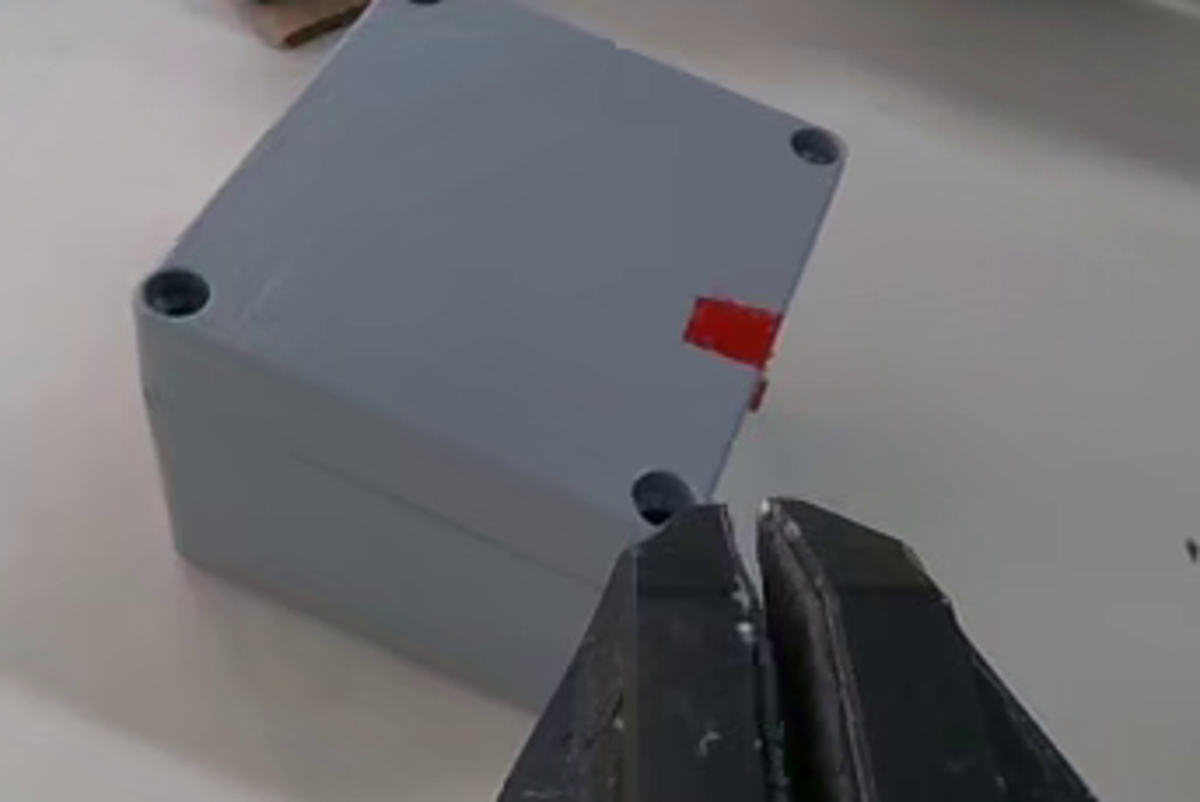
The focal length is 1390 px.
Can you work out the 3D position of the lid relative to the camera? Please use x right, y down, z forward and give the numbers in cm.
(-1.7, -2.9, 17.9)
